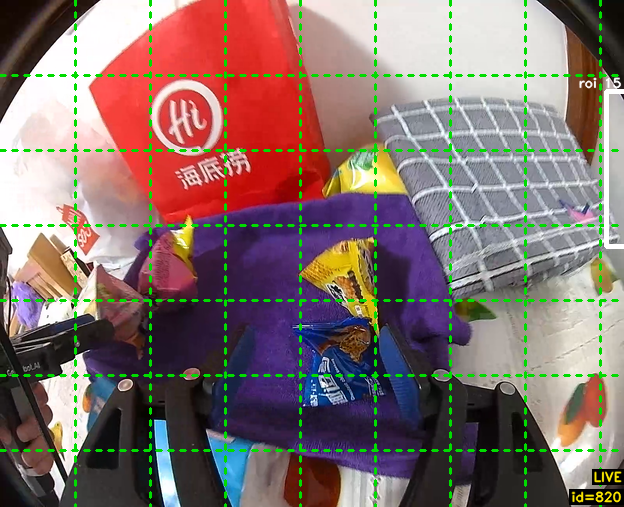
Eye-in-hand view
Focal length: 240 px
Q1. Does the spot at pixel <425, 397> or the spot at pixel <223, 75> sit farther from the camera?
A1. The spot at pixel <223, 75>.

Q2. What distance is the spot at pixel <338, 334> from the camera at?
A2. 15.6 centimetres.

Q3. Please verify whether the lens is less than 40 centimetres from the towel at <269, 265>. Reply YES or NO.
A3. YES.

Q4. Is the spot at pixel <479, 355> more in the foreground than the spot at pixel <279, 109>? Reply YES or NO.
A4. YES.

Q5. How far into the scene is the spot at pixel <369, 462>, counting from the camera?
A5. 9.2 centimetres.

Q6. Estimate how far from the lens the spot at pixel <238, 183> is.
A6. 23.7 centimetres.

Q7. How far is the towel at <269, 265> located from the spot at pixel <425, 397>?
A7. 19.1 centimetres.

